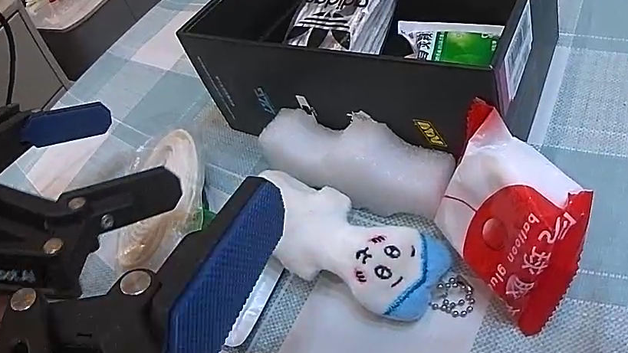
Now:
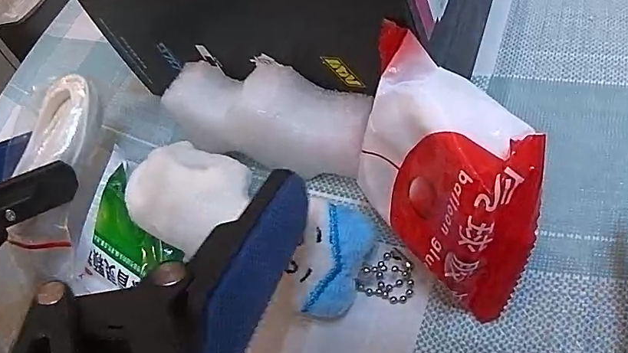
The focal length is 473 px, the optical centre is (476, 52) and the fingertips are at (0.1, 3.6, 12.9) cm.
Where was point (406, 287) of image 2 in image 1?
[466, 305]
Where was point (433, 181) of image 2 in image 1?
[505, 221]
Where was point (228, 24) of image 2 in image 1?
[328, 82]
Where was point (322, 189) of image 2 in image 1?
[401, 223]
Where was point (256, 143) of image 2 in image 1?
[351, 183]
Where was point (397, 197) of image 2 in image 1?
[472, 233]
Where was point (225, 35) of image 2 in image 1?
[322, 90]
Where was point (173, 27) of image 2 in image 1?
[271, 77]
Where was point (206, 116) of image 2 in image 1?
[304, 157]
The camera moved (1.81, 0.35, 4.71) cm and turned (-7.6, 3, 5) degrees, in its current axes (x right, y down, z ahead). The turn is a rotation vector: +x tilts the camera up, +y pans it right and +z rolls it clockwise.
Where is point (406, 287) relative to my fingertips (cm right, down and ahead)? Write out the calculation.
Match in image 1: (466, 305)
Lens distortion: too large to triangulate
Depth by eye ≈ 14.6 cm
Right of the camera ≈ -2.4 cm
Down from the camera ≈ 8.1 cm
Offset = (right, down, depth) − fingertips = (-2.4, 8.1, 14.6) − (0.1, 3.6, 12.9) = (-2.5, 4.5, 1.7) cm
Between the fingers? no
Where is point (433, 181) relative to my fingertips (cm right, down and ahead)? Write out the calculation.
Match in image 1: (505, 221)
Lens distortion: small
With the camera's turn undone = (505, 221) rotated by (7.6, -3, -5) degrees = (491, 151)
Shift in x = 491 − 433 = 58 px
Pixels from centre = 491 − 476 = 15 px
Depth = (focal length × move right − pixels from centre × move ahead) ÷ shift = (473 × 1.81 − 15 × 4.71) ÷ 58 = (856.13 − 70.65) ÷ 58 = 785.48 ÷ 58 = 13.5 cm
Right of the camera = (x − centre x) × depth ÷ focal length = (433 − 476) × 13.5 ÷ 473 = -1.2 cm
Down from the camera = (y − centre y) × depth ÷ focal length = (181 − 52) × 13.5 ÷ 473 = 3.7 cm
Offset = (right, down, depth) − fingertips = (-1.2, 3.7, 13.5) − (0.1, 3.6, 12.9) = (-1.3, 0.1, 0.6) cm
Between the fingers? maybe
